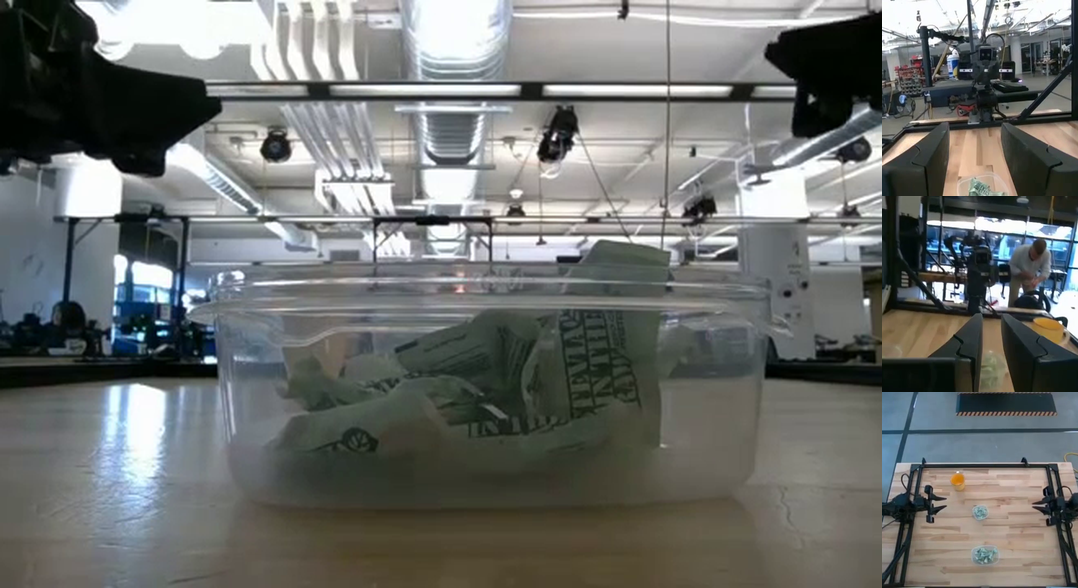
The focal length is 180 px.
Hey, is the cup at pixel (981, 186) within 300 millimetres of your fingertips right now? Yep.
